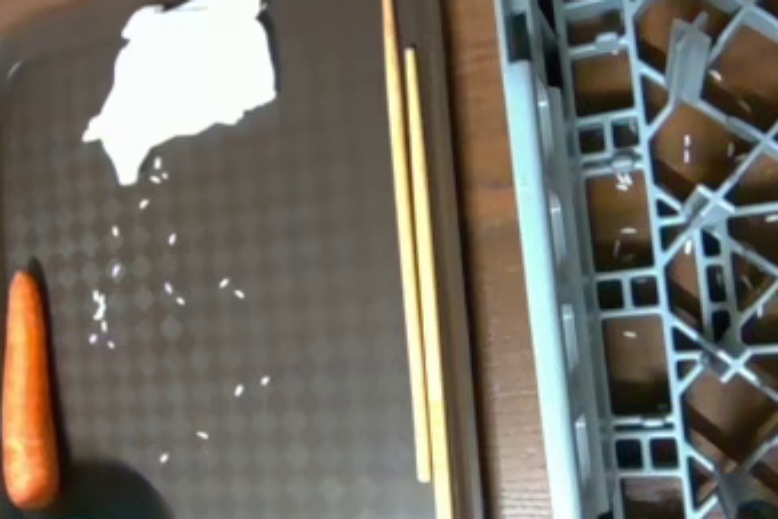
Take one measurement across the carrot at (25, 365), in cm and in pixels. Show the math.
Actual span ≈ 13.7 cm
Edges: (21, 270), (32, 508)
Apparent span = √((32 − 21)² + (508 − 270)²) = 238 px
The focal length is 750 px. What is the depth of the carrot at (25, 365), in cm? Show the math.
Depth = focal length × actual span / apparent span = 750 × 13.7 / 238 = 43.2 cm
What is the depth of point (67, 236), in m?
0.437
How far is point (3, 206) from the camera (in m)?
0.457
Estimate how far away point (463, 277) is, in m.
0.348
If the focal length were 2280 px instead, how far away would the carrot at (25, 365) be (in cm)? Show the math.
Depth = focal length × actual span / apparent span = 2280 × 13.7 / 238 = 131.2 cm
